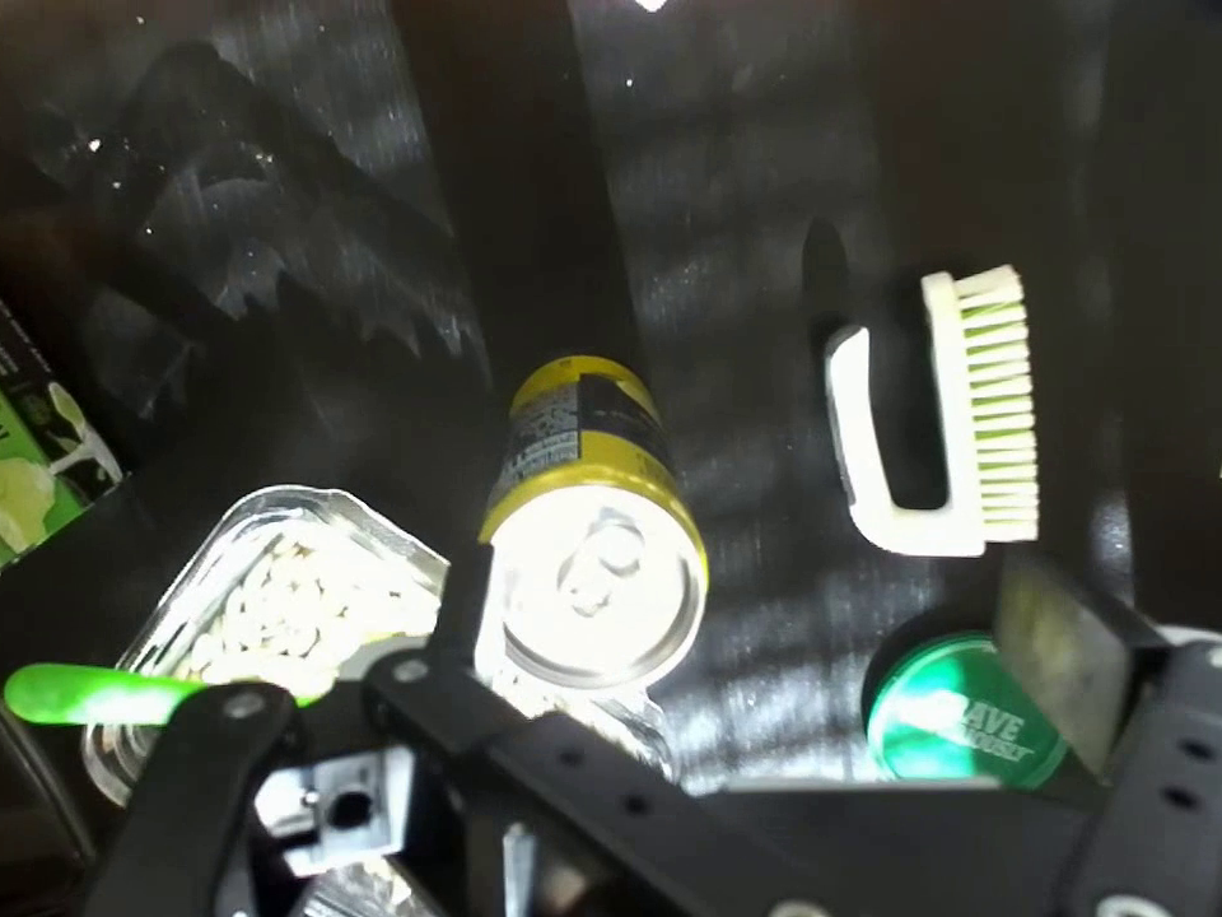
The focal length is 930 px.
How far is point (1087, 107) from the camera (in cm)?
31.9
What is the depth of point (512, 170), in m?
0.327
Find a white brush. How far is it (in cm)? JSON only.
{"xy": [978, 313], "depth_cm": 30.4}
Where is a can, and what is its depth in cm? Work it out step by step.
Pixel: (600, 577)
Endpoints: (480, 533), (689, 515)
Apparent size = sqrt((689 - 480)^2 + (533 - 515)^2) = 210 px
Real size: about 4.9 cm
Distance = focal length * real size / apparent size = 930 * 4.9 / 210 = 21.7 cm
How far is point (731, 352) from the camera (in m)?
0.347
